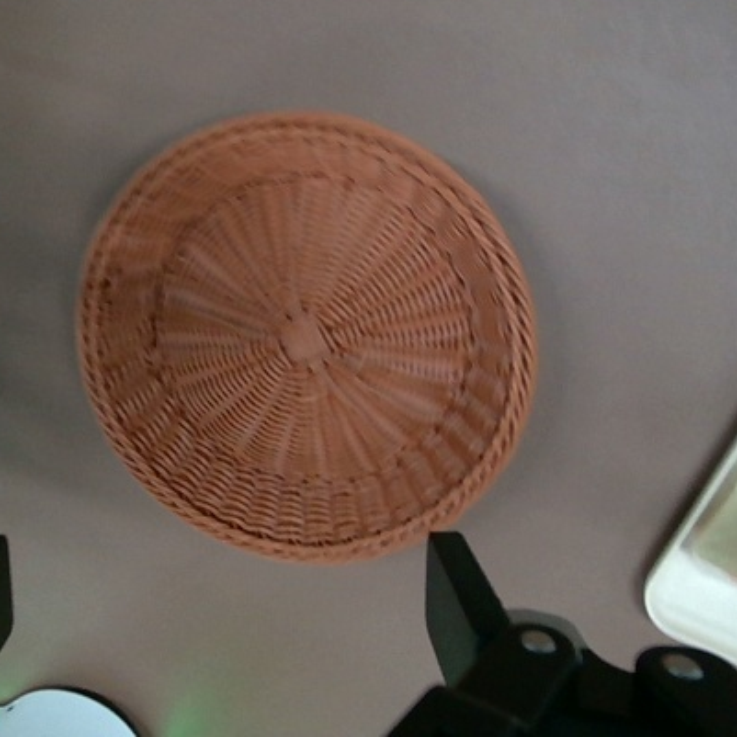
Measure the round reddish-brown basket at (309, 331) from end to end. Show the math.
Actual span ~ 28.8 cm
Edges: (79, 337), (533, 337)
Span in the image = 533 - 79 = 454 px
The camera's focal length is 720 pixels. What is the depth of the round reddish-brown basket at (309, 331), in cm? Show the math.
Depth = focal length * actual span / span in the image = 720 * 28.8 / 454 = 45.7 cm
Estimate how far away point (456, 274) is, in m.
0.458
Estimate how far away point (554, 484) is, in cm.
49.6
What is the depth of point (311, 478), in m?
0.510
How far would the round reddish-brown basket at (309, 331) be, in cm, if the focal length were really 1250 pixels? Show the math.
Depth = focal length * actual span / span in the image = 1250 * 28.8 / 454 = 79.3 cm
